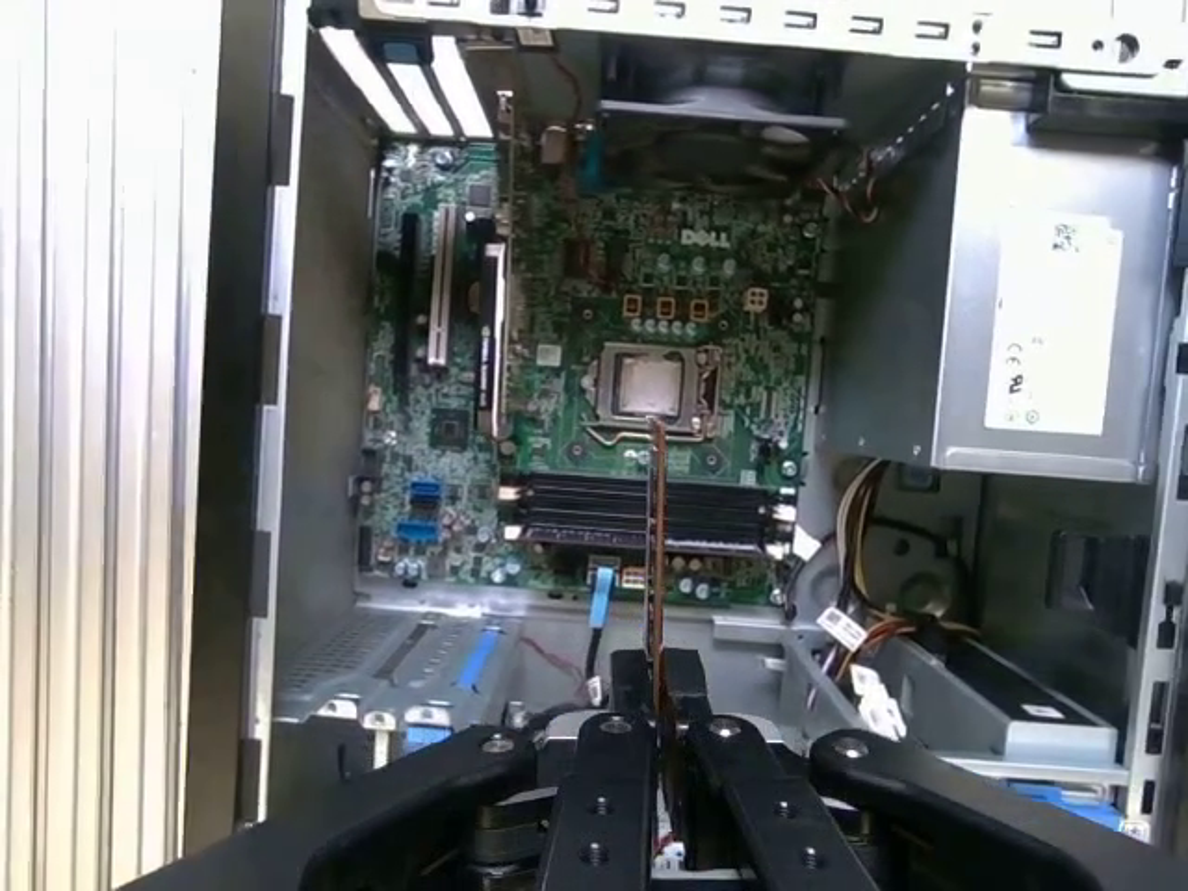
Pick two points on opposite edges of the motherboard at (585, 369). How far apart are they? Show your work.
Physical span ≈ 24.3 cm
Edge pixels: (368, 350), (807, 389)
Span in the image = √((807 − 368)² + (389 − 350)²) = 441 px
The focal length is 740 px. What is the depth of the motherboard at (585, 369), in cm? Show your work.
Distance from the camera = focal length × physical span / span in the image = 740 × 24.3 / 441 = 40.8 cm
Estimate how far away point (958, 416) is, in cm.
26.4
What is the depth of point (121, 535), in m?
0.430
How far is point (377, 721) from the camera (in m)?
0.274
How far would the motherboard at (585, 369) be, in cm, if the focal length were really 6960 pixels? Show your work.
Distance from the camera = focal length × physical span / span in the image = 6960 × 24.3 / 441 = 383.5 cm
